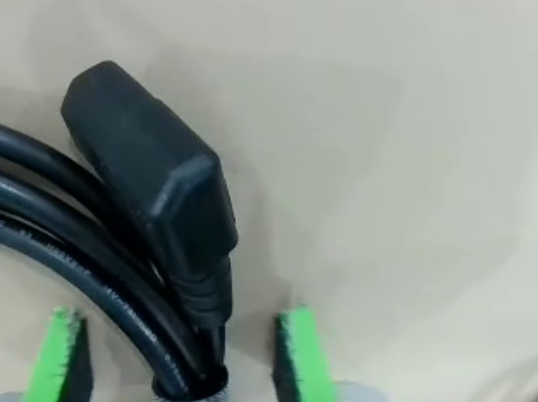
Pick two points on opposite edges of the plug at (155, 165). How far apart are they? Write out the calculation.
Actual span ≈ 5.2 cm
Endpoints: (93, 68), (231, 283)
Span in pixels = √((231 - 93)² + (283 - 68)²) = 255 px
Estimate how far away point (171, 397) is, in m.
0.14
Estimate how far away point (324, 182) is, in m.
0.14
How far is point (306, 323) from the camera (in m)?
0.14
